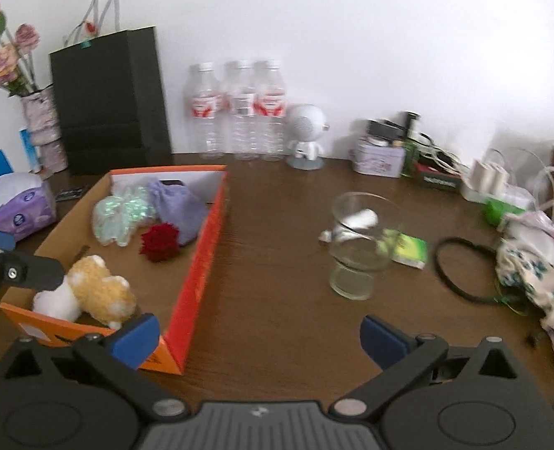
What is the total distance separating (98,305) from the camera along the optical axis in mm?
281

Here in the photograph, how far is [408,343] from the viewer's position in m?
0.090

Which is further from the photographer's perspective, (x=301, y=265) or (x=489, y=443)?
(x=301, y=265)

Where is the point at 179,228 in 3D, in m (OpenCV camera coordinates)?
(-0.139, 0.004, 0.426)

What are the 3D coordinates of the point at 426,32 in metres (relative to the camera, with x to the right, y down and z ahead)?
(0.317, -0.409, 0.501)

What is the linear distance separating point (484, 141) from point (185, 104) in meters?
0.725

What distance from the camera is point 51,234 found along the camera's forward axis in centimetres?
34.0

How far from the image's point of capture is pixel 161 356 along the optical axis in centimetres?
24.1

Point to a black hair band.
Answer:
(465,268)

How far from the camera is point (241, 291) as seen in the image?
14.46 inches

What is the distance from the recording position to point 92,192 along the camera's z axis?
1.448 ft

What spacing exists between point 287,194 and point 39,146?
26.16 inches

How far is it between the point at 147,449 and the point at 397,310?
0.353 m

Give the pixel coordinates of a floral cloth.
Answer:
[540,264]

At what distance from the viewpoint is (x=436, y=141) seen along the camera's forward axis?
2.104 ft

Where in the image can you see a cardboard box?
(199, 268)

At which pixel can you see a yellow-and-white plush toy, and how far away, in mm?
(103, 288), 289 mm

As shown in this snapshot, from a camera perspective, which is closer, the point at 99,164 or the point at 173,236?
the point at 173,236

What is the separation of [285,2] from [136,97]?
13.98 inches

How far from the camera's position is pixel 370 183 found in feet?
1.981

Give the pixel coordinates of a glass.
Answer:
(357, 247)

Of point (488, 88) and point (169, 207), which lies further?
point (488, 88)
